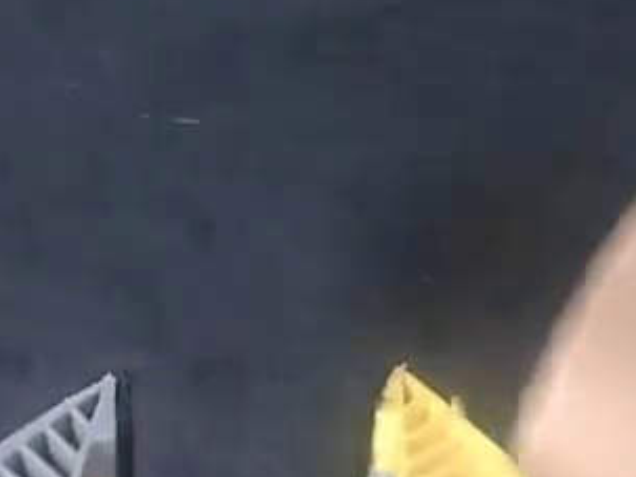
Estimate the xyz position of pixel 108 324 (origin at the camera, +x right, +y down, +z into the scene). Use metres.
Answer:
(-0.041, 0.017, 0.183)

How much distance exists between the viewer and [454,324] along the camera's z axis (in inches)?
6.41

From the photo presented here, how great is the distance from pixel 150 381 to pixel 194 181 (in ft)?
0.13

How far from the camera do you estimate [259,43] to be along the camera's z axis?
0.17m

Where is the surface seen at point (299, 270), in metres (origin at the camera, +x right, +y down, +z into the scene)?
(-0.003, 0.006, 0.170)

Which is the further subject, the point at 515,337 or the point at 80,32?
the point at 80,32

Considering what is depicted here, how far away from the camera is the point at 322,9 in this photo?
0.17 m

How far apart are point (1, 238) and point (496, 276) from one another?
3.86 inches

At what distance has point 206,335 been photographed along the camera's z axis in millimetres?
177

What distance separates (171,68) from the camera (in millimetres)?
175

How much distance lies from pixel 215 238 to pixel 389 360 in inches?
1.52

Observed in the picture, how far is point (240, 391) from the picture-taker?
17.5 centimetres

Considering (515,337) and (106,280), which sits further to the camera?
(106,280)

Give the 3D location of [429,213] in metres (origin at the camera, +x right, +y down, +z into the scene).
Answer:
(0.018, -0.004, 0.163)

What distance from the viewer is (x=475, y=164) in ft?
0.53

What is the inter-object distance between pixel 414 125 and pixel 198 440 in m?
0.07

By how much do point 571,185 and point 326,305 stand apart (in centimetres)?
4.5

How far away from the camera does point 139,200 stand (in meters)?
0.18

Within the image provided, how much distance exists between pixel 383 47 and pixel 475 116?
19 millimetres

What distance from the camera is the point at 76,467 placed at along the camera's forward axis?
10.7 cm

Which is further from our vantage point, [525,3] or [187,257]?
[187,257]
